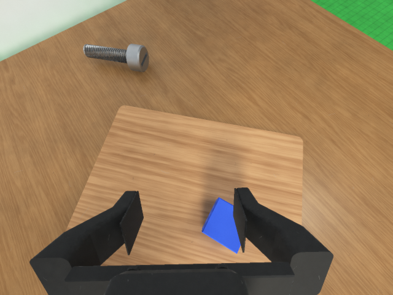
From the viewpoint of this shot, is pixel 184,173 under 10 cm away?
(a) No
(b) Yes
a
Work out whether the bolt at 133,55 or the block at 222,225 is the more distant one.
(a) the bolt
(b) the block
a
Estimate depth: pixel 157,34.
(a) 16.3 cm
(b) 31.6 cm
b
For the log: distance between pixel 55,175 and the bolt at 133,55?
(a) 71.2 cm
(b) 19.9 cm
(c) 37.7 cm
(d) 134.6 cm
b
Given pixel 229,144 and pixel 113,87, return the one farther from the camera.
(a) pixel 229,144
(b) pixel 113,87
b
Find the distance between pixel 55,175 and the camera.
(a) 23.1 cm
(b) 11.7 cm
a
